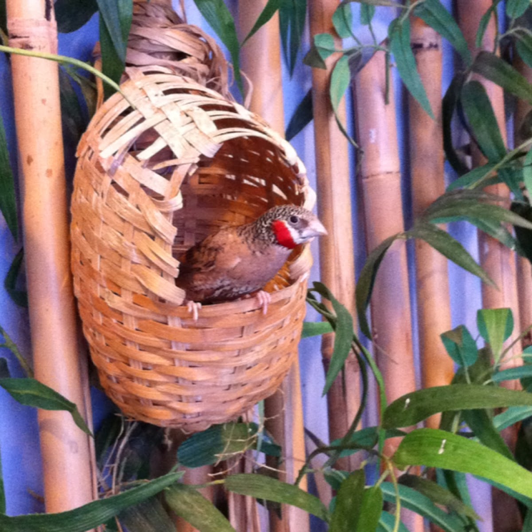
Question: I want to know how far the woven basket nest at [154, 225] is from the camera.
Answer: 42.7 cm

Question: Can you tell how far the bird at [244, 257] is from the camera?
Answer: 50.0 cm

Question: The green leaf at [339, 336] — depth?
Answer: 51.4 cm

Question: Tell me the distance between the camera and the spot at pixel [344, 408].
Answer: 64.4 cm

Question: From the camera's point of view, which is nearer: the spot at pixel [456, 159] or the spot at pixel [221, 317]?
Answer: the spot at pixel [221, 317]

Question: what depth is the spot at pixel [60, 360] at
Answer: 49.5 cm

Question: Quick check: how far is the bird at [244, 257] from the green leaf at [339, 336]?
Answer: 7.3 cm

Question: Distance from the woven basket nest at [154, 225] to the spot at pixel [221, 317]?
Answer: 5.7 cm

